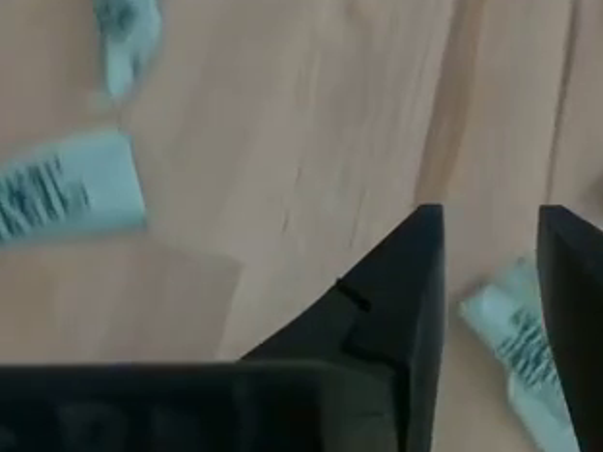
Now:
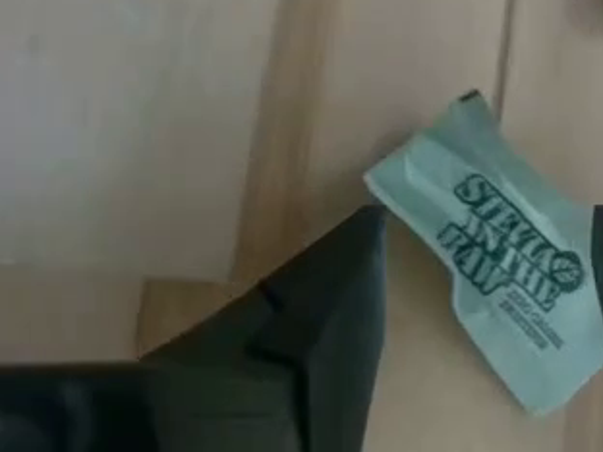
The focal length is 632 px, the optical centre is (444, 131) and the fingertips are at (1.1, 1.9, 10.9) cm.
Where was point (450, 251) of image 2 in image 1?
[507, 359]
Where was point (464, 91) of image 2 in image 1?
[517, 258]
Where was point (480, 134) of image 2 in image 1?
[526, 285]
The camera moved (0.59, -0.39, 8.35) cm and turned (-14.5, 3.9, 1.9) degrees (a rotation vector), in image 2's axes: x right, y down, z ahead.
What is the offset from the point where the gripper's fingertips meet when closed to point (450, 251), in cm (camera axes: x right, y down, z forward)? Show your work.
In image 1: (507, 359)
Lens distortion: small
Corrected for the turn = (507, 359) rotated by (14.5, -3.9, -1.9) degrees = (466, 188)
Parallax in y = 188 - 251 = -63 px
Pixels from centre = 188 - 131 = 57 px
Depth = (focal length × move down - pixels from centre × move ahead) / parallax = (632 × (-0.39) - 57 × 8.35) / (-63) = (-246.48 - 475.95) / (-63) = -722.43 / (-63) = 11.5 cm
Right of the camera = (x - centre x) × depth / focal length = (450 - 444) × 11.5 / 632 = 0.1 cm
Down from the camera = (y - centre y) × depth / focal length = (251 - 131) × 11.5 / 632 = 2.2 cm
Offset = (right, down, depth) - fingertips = (0.1, 2.2, 11.5) - (1.1, 1.9, 10.9) = (-1.0, 0.3, 0.6) cm
Is that point where the fingertips would close? yes
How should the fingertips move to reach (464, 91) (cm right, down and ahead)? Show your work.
In image 1: (517, 258)
Lens distortion: small
Corrected for the turn = (517, 258) rotated by (14.5, -3.9, -1.9) degrees = (474, 94)
Parallax in x = 474 - 464 = 10 px
Pixels from centre = 474 - 444 = 30 px
Depth = (focal length × move right - pixels from centre × move ahead) / parallax = (632 × 0.59 - 30 × 8.35) / 10 = (372.88 - 250.5) / 10 = 122.38 / 10 = 12.2 cm
Right of the camera = (x - centre x) × depth / focal length = (464 - 444) × 12.2 / 632 = 0.4 cm
Down from the camera = (y - centre y) × depth / focal length = (91 - 131) × 12.2 / 632 = -0.8 cm
Offset = (right, down, depth) - fingertips = (0.4, -0.8, 12.2) - (1.1, 1.9, 10.9) = (-0.7, -2.7, 1.3) cm
Is that point where the fingertips would close? no
